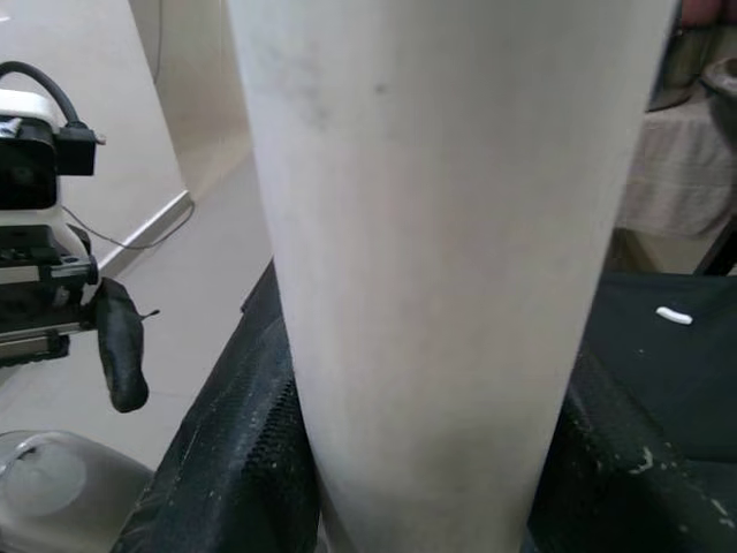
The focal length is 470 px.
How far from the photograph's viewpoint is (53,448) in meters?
0.36

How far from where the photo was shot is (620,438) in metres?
0.06

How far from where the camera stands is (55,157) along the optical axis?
0.705 ft

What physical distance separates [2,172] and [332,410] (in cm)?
21.9

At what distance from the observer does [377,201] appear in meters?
0.05

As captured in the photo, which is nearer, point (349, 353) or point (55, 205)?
point (349, 353)

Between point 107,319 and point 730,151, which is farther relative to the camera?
point 730,151

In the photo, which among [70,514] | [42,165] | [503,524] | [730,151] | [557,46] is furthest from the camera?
[730,151]

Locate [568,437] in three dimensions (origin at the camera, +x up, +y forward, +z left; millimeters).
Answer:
(-22, 61, -26)

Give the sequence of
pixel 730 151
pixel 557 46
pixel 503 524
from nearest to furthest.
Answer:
pixel 557 46
pixel 503 524
pixel 730 151

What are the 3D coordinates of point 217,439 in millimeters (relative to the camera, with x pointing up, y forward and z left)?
(-21, 58, 19)

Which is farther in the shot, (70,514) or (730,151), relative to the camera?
(730,151)

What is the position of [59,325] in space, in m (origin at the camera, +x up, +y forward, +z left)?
(-0.027, 0.237, 0.159)

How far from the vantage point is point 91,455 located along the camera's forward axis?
379mm

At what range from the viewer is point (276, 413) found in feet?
0.20

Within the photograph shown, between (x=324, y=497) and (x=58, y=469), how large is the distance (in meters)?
0.39

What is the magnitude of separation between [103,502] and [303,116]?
0.42 metres

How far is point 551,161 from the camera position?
44mm

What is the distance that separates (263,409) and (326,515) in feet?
0.07

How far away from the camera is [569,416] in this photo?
0.06 metres

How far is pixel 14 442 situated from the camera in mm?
356

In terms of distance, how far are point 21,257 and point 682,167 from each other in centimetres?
90.4

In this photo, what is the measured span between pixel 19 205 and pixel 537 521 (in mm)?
242
